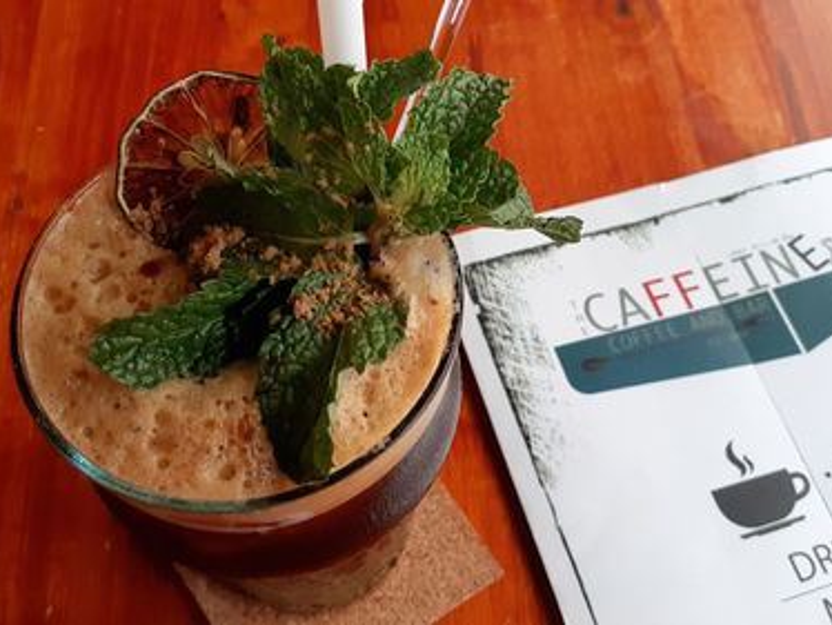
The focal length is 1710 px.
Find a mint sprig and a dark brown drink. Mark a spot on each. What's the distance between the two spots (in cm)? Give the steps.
Mint sprig: at (323, 239), depth ≈ 31.9 cm
Dark brown drink: at (216, 421), depth ≈ 31.5 cm
Gap in the image plane ≈ 3.9 cm
Depth gap = 31.9 − 31.5 = 0.4 cm
Straight-line distance = √(gap in the image plane² + depth gap²) = √(3.9² + 0.4²) = 3.9 cm
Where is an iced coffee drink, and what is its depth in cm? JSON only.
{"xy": [268, 316], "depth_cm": 32.2}
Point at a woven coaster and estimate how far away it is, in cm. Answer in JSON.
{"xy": [401, 592], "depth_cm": 38.6}
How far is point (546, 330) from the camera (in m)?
0.423
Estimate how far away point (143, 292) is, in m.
0.330
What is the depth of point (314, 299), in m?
0.317
